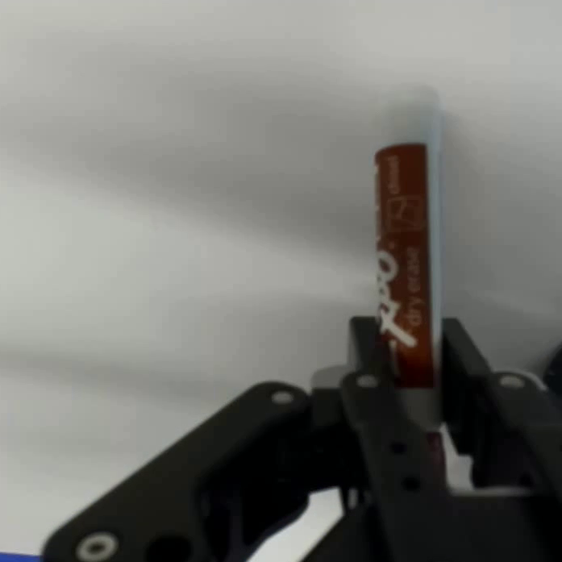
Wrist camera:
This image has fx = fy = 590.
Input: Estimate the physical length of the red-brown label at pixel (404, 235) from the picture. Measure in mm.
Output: Approx. 62 mm.
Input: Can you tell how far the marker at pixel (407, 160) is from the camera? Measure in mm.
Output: Approx. 150 mm.
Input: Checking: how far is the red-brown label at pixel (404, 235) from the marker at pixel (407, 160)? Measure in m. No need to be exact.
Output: Approx. 0.02 m.
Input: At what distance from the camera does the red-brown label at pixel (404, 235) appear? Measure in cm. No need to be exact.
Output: Approx. 15 cm.
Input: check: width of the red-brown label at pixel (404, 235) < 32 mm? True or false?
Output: True.
